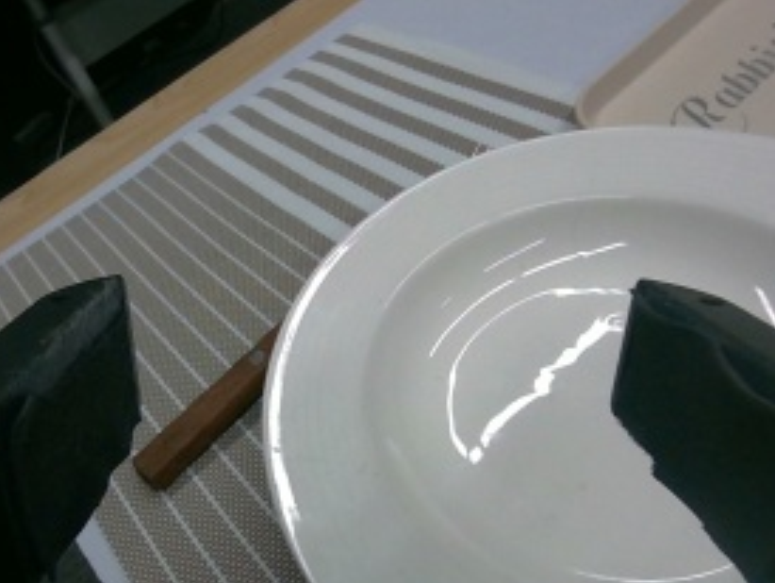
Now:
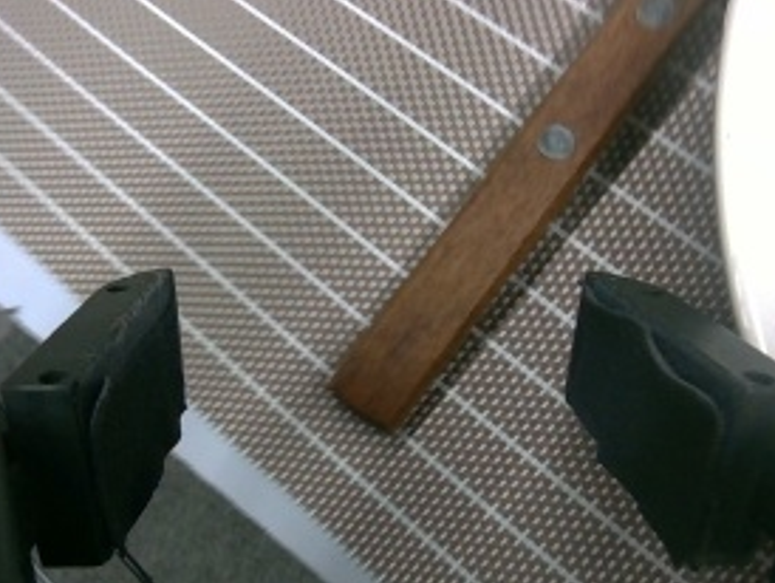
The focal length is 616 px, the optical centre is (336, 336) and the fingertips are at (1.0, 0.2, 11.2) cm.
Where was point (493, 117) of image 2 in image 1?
[241, 344]
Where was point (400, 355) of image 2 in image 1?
[167, 445]
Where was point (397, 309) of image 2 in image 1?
[173, 423]
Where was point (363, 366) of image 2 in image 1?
[149, 448]
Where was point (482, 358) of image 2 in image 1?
[215, 461]
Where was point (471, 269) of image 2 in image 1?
[207, 408]
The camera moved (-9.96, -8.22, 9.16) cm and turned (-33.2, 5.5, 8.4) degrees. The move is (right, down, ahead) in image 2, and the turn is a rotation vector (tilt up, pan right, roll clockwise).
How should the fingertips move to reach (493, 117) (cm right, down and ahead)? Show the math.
Match in image 1: (241, 344)
Lens distortion: small
Without the rotation = (241, 344) rotated by (33.2, -5.5, -8.4) degrees = (127, -35)
Shift in x = 127 - 493 = -366 px
Pixels from centre = 127 - 336 = -209 px
Depth = (focal length * move right - pixels from centre * move ahead) / shift = (616 * (-9.96) - (-209) * 9.16) / (-366) = (-6135.36 - (-1914.44)) / (-366) = -4220.92 / (-366) = 11.5 cm
Right of the camera = (x - centre x) * depth / focal length = (493 - 336) * 11.5 / 616 = 2.9 cm
Down from the camera = (y - centre y) * depth / focal length = (117 - 336) * 11.5 / 616 = -4.1 cm
From the fingertips = (right, down, depth) - fingertips = (2.9, -4.1, 11.5) - (1.0, 0.2, 11.2) = (1.9, -4.3, 0.3) cm
Would the fingertips close on that exact spot? no
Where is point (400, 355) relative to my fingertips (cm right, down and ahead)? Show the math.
Match in image 1: (167, 445)
Lens distortion: small
Without the rotation = (167, 445) rotated by (33.2, -5.5, -8.4) degrees = (79, 103)
Shift in x = 79 - 400 = -321 px
Pixels from centre = 79 - 336 = -257 px
Depth = (focal length * move right - pixels from centre * move ahead) / shift = (616 * (-9.96) - (-257) * 9.16) / (-321) = (-6135.36 - (-2354.12)) / (-321) = -3781.24 / (-321) = 11.8 cm
Right of the camera = (x - centre x) * depth / focal length = (400 - 336) * 11.8 / 616 = 1.2 cm
Down from the camera = (y - centre y) * depth / focal length = (355 - 336) * 11.8 / 616 = 0.4 cm
From the fingertips = (right, down, depth) - fingertips = (1.2, 0.4, 11.8) - (1.0, 0.2, 11.2) = (0.2, 0.2, 0.6) cm
Would the fingertips close on that exact spot? maybe
